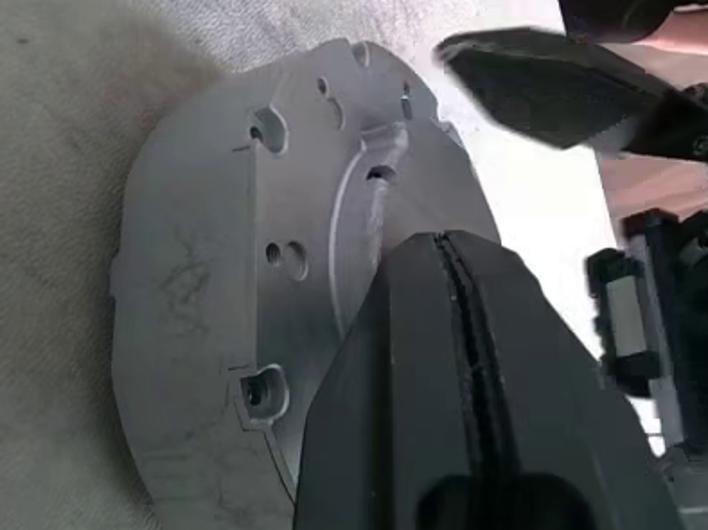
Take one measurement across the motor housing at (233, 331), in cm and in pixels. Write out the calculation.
Actual span ≈ 8.8 cm
Edges: (141, 481), (401, 63)
Apparent span = sqrt((401 - 141)^2 + (481 - 63)^2) = 492 px
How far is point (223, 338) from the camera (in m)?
0.09
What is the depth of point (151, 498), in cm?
11.0
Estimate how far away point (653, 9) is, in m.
0.83
